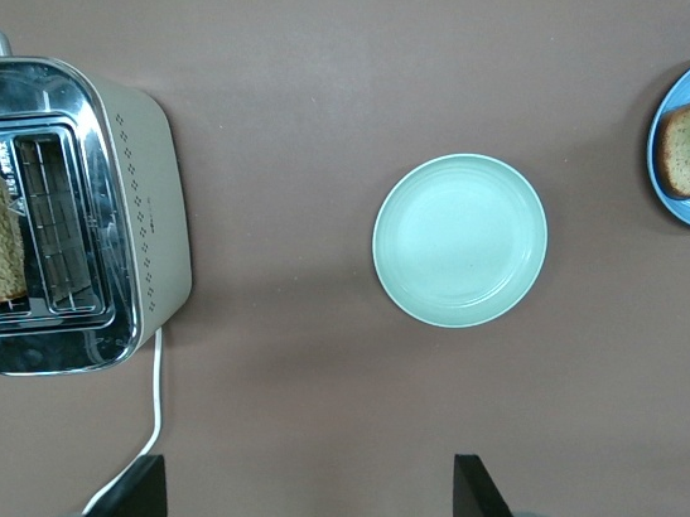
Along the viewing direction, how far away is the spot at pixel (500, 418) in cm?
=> 62.0 centimetres
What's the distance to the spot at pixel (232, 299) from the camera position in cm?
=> 57.9 centimetres
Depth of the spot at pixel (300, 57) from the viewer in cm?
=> 53.3 centimetres
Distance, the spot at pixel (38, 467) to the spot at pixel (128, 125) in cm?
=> 47.6 centimetres
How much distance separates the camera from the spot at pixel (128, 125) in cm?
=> 41.4 centimetres
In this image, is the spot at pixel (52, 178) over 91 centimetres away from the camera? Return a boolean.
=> false
